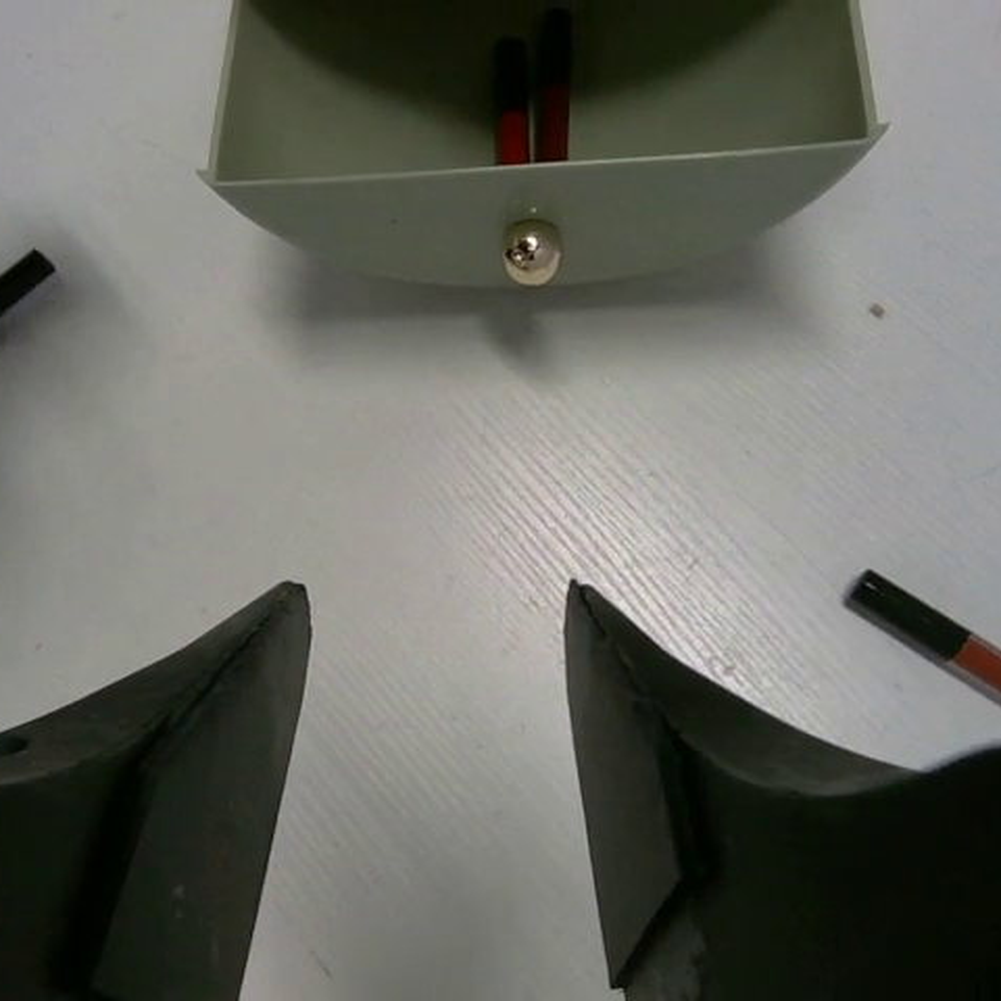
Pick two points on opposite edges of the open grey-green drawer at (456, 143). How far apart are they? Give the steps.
Actual size ≈ 21.4 cm
Edge pixels: (211, 143), (876, 143)
Size in pixels = 876 − 211 = 665 px
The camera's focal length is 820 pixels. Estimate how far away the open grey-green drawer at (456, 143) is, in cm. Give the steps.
Distance from the camera = focal length × actual size / size in pixels = 820 × 21.4 / 665 = 26.4 cm
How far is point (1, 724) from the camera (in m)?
0.328
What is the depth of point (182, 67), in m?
0.413
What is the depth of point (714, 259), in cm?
34.3
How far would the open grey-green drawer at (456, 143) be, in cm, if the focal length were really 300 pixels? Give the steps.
Distance from the camera = focal length × actual size / size in pixels = 300 × 21.4 / 665 = 9.7 cm
